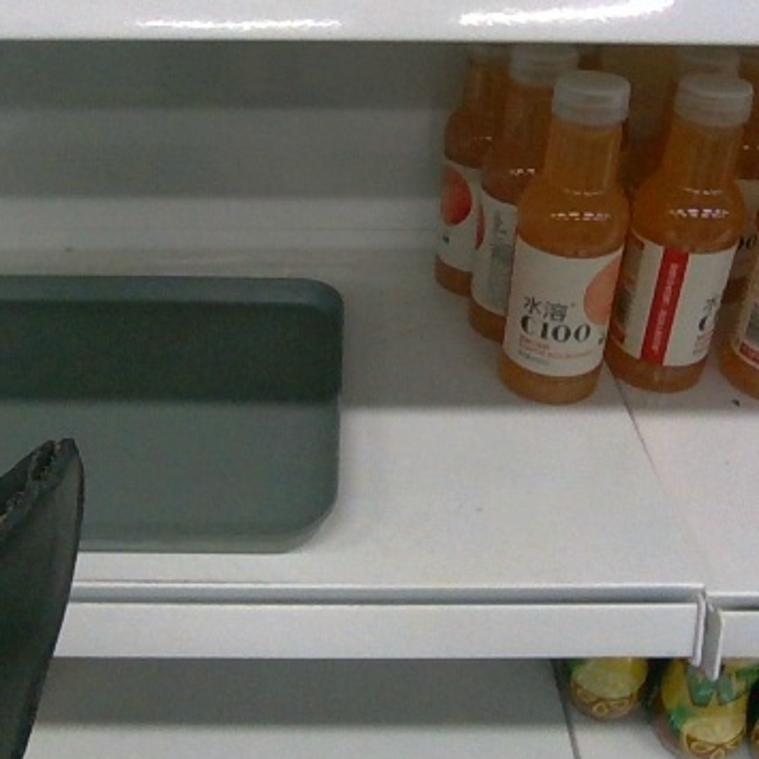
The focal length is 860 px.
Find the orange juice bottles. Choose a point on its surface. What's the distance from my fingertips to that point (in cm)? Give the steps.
Where the fingertips would meet: pixel (422, 462), depth ≈ 10.1 cm
Orange juice bottles: pixel (565, 255), depth ≈ 47.5 cm
Forward = object depth - fingertip depth = 47.5 - 10.1 = 37.4 cm
Right of the fingertips ≈ 11.3 cm
Down from the fingertips ≈ -3.1 cm
Straight-line distance = √(forward² + right² + down²) = √(37.4² + 11.3² + (-3.1)²) = 39.2 cm
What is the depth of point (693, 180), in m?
0.481
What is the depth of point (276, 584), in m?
0.399
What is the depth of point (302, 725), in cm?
64.0
